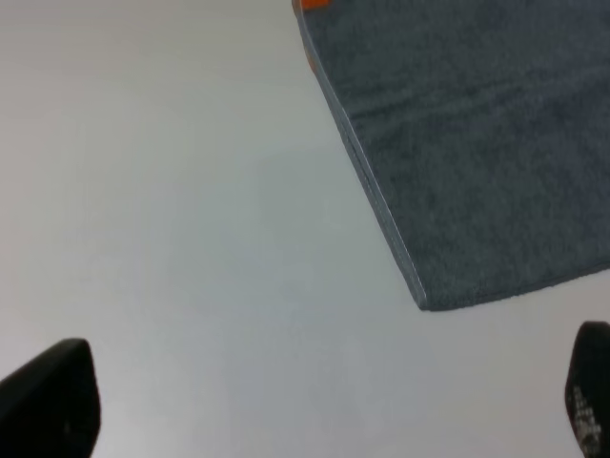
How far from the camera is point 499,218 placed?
0.40 metres

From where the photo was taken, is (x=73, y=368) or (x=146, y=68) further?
(x=146, y=68)

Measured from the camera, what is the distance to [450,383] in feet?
1.18

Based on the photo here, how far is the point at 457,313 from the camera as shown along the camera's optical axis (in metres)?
0.39

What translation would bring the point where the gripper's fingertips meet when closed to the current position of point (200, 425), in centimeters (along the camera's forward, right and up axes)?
(20.7, -6.5, -7.9)

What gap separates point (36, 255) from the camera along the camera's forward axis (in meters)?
0.38

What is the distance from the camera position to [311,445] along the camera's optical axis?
0.34 meters

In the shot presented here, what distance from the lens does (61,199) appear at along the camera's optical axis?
39.9 cm

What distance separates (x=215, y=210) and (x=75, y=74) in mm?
167

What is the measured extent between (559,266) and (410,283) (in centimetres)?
9.9

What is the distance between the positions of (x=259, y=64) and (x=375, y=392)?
26.7 centimetres

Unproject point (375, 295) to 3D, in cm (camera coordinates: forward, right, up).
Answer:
(38.7, 4.4, -4.2)

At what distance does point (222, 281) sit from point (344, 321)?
3.26 inches

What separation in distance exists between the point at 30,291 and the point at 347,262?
0.20 meters

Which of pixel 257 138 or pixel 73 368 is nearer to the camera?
pixel 73 368

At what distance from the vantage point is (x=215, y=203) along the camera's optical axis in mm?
401

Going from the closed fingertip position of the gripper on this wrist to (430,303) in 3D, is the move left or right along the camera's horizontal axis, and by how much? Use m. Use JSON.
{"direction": "right", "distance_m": 0.077}

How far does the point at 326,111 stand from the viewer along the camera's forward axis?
0.44 m

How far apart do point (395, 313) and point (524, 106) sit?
186 mm

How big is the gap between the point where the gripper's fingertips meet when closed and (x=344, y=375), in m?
0.24

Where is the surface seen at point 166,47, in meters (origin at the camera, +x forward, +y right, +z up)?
(0.468, -0.115, 0.149)

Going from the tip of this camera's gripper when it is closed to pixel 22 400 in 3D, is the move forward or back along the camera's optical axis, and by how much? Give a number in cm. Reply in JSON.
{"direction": "back", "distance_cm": 2.8}

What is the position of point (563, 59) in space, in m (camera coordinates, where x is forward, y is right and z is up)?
(0.453, 0.197, 0.134)

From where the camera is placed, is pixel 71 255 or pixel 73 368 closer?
pixel 73 368

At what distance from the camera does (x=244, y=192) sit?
40.6 cm
